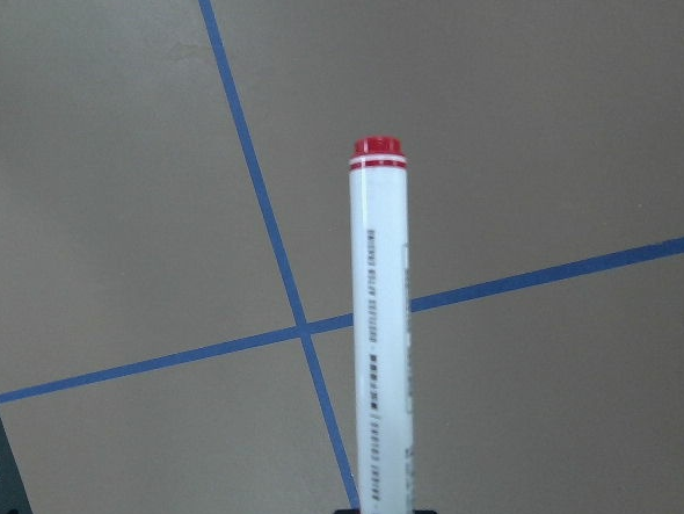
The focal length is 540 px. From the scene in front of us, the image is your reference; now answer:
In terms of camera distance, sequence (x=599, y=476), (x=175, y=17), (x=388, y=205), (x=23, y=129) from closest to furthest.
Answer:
(x=388, y=205) → (x=599, y=476) → (x=175, y=17) → (x=23, y=129)

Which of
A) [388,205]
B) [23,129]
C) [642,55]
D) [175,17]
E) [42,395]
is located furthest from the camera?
[42,395]

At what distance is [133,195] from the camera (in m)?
0.491

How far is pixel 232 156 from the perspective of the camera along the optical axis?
0.449 metres

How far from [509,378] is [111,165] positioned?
389 millimetres

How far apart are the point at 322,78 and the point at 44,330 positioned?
390 millimetres

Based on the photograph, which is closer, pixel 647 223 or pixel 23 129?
pixel 647 223

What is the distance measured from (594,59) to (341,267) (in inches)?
9.03

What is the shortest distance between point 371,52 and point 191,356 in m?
0.308

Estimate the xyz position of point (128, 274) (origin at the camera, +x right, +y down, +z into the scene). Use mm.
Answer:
(-201, 16, 508)

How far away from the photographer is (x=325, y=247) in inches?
17.05

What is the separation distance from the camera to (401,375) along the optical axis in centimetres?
12.7

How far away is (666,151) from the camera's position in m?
0.340

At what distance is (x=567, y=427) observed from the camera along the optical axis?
38.8 centimetres

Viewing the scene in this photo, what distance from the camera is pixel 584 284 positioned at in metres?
0.369

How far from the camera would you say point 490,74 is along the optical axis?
1.211 ft

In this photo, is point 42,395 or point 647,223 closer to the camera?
point 647,223

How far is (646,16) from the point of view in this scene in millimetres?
332

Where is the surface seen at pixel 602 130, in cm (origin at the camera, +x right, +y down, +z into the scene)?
(17.1, -8.3, 35.1)

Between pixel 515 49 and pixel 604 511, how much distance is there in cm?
33.4

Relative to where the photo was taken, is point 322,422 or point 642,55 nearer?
point 642,55

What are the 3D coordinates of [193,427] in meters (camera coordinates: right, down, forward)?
(-0.140, 0.161, 0.510)

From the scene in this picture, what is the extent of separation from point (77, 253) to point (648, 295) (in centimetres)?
49.3
